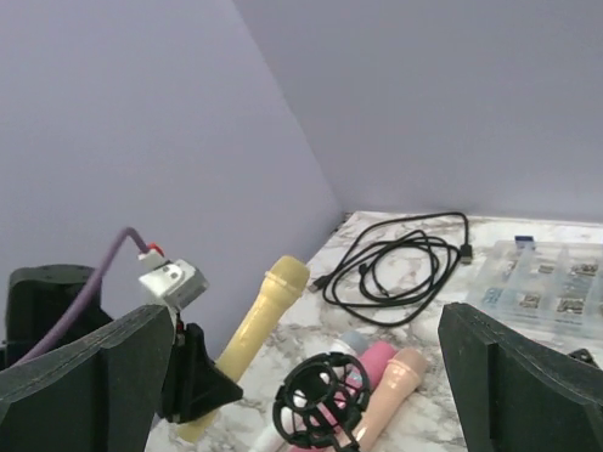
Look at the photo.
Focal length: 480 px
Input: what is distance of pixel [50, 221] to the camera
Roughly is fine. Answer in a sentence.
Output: Pixel [50, 221] sits about 28 in away.
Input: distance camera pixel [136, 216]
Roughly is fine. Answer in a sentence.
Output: The camera is 31 in from pixel [136, 216].
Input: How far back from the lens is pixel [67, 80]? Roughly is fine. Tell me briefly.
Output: About 28 in from the camera.
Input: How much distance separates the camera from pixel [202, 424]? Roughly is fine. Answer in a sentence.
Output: The depth is 19 in.
